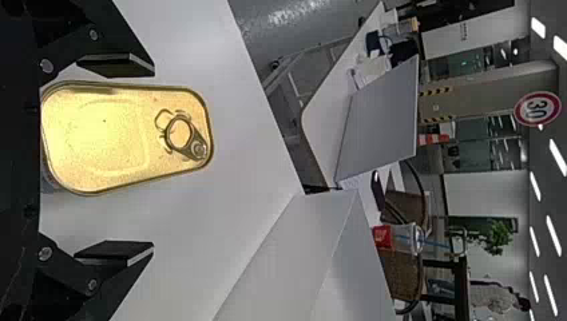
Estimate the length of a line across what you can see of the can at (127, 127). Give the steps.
Physical size ≈ 5.5 cm
Opposite edges: (127, 84), (127, 185)
Apparent size = 185 − 84 = 101 px
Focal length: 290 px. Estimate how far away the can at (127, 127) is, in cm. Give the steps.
Depth = focal length × physical size ÷ apparent size = 290 × 5.5 ÷ 101 = 15.8 cm
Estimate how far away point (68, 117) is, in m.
0.13
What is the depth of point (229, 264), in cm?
28.1
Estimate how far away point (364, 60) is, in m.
1.02
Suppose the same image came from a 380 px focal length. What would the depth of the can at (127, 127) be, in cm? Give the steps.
Depth = focal length × physical size ÷ apparent size = 380 × 5.5 ÷ 101 = 20.7 cm
